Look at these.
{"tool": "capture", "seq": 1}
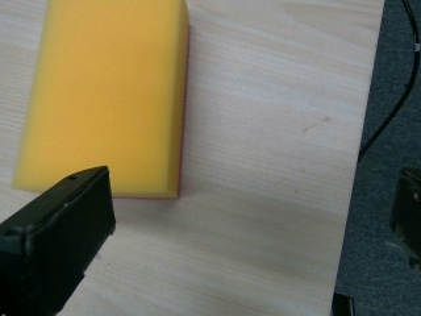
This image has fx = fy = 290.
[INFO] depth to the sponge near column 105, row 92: 13.4 centimeters
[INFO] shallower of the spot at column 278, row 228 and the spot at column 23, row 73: the spot at column 278, row 228
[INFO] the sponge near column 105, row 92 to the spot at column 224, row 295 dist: 11.2 centimeters
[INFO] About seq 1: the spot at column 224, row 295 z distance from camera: 14.0 centimeters
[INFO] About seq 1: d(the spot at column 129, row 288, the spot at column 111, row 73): 10.6 centimeters
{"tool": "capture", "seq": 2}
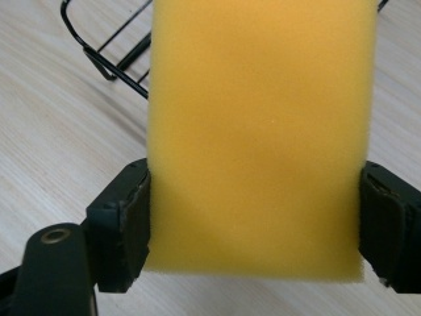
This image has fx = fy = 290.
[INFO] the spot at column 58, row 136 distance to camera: 20.8 centimeters
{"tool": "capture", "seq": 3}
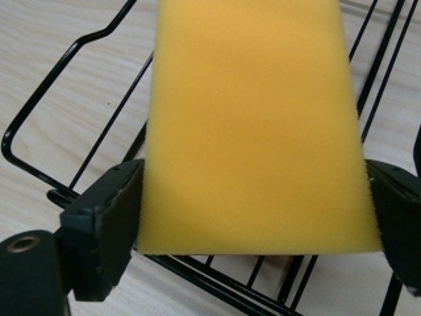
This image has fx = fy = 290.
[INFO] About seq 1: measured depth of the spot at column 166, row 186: 12.3 centimeters
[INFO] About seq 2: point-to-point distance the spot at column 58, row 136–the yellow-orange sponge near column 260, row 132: 17.3 centimeters
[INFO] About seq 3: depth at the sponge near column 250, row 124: 8.6 centimeters
